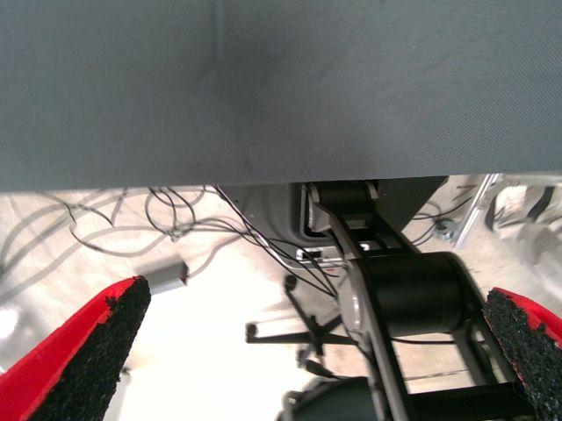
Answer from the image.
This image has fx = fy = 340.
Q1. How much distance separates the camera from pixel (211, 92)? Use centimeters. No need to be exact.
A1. 15 centimeters

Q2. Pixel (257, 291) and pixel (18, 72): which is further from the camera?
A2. pixel (257, 291)

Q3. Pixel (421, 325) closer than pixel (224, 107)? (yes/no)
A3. no

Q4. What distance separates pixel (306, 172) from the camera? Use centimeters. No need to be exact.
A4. 18 centimeters

